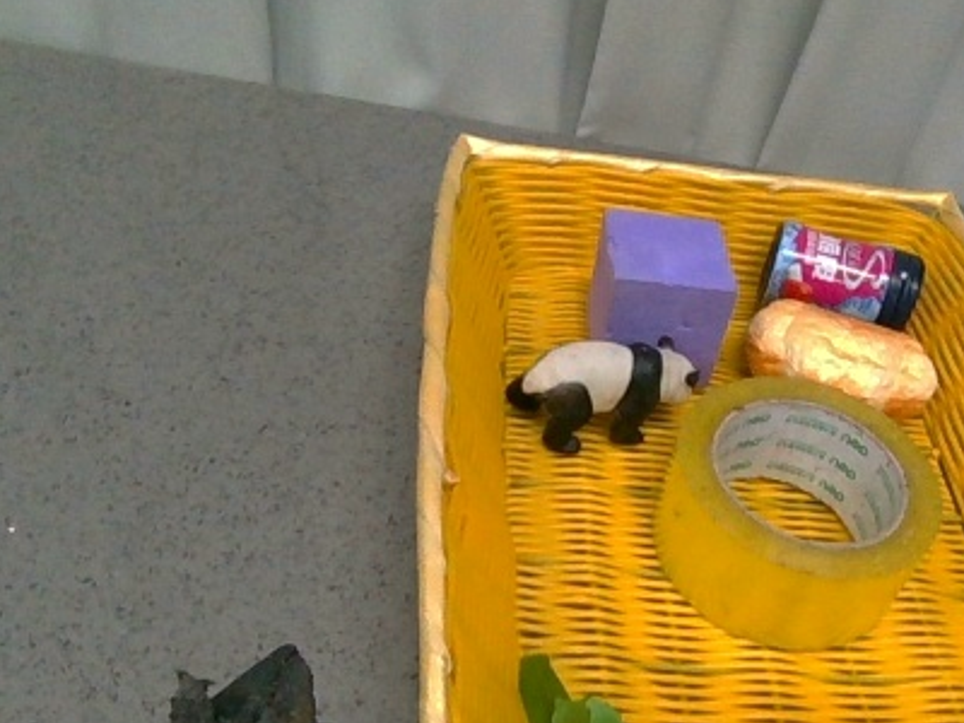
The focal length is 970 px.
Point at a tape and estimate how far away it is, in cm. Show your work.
Location: (777, 589)
Opposite edges: (665, 478), (927, 553)
Size in pixels = sqrt((927 - 665)**2 + (553 - 478)**2) = 273 px
Real size ~ 10.5 cm
Depth = focal length * real size / size in pixels = 970 * 10.5 / 273 = 37.3 cm
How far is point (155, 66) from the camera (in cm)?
60.8
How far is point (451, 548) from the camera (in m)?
0.318
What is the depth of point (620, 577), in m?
0.397
